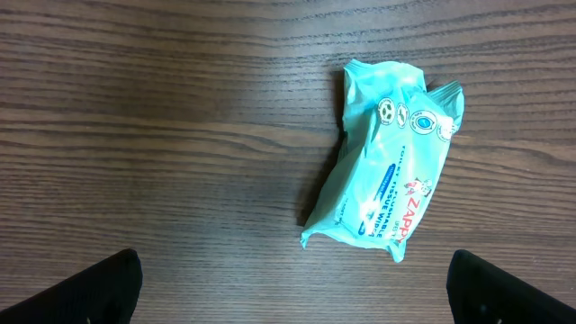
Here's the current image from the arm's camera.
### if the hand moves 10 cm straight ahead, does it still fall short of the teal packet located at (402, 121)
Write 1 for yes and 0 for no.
0

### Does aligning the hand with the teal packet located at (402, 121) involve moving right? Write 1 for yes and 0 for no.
1

